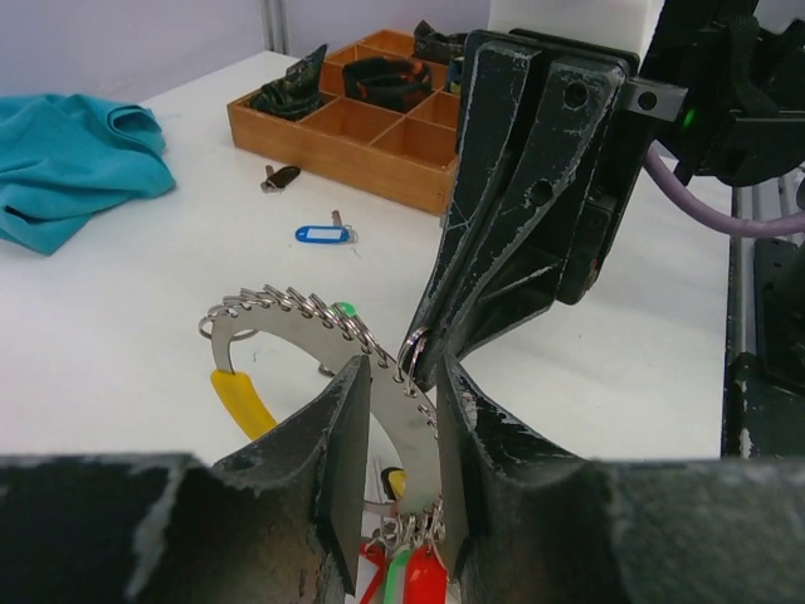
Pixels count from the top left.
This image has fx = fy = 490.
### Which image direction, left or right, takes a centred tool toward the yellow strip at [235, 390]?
Left.

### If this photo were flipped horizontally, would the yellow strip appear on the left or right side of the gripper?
Right.

